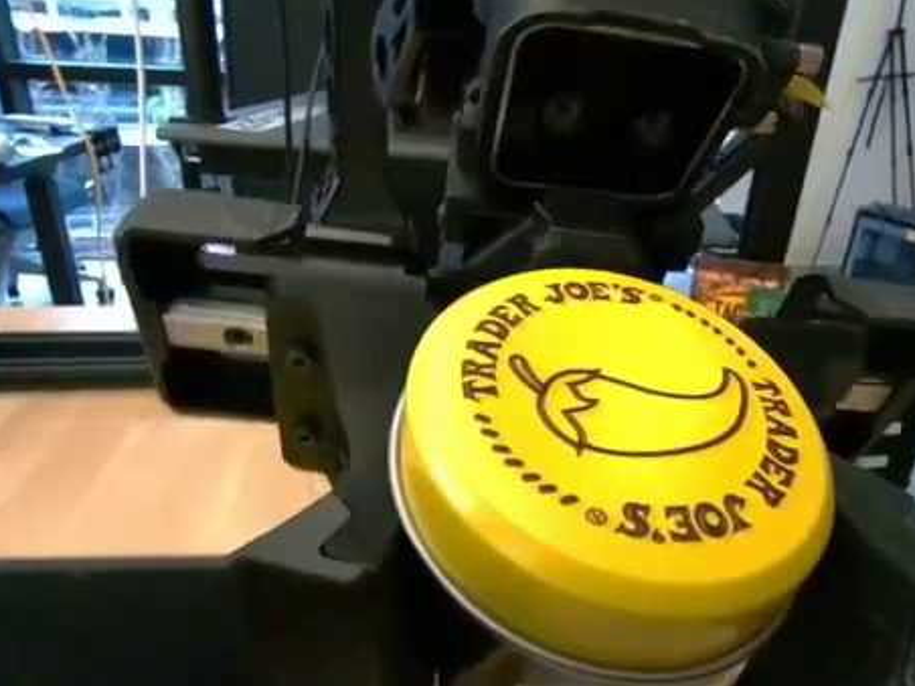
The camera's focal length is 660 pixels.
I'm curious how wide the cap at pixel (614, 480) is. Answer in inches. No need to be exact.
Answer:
2
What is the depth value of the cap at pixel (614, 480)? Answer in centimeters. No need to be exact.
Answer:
6
